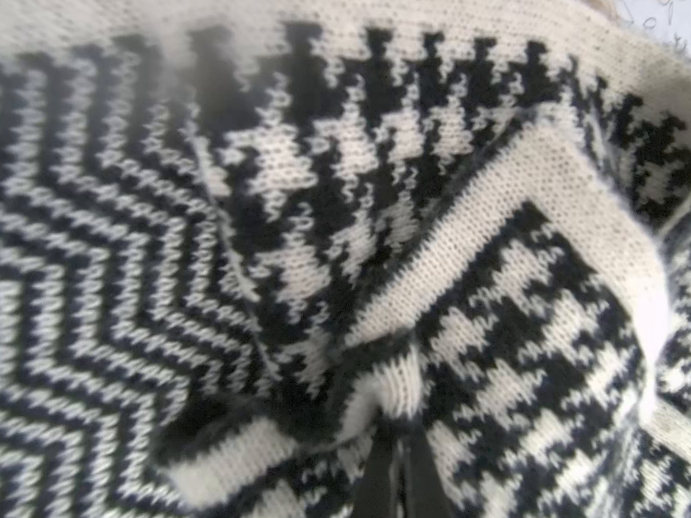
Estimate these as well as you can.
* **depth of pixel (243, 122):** 88 millimetres
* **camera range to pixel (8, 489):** 109 millimetres
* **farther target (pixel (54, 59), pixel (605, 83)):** pixel (605, 83)
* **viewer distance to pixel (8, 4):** 84 millimetres
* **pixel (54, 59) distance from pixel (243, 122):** 42 millimetres
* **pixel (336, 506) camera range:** 96 millimetres
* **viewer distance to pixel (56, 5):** 86 millimetres
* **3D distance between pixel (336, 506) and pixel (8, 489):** 85 millimetres
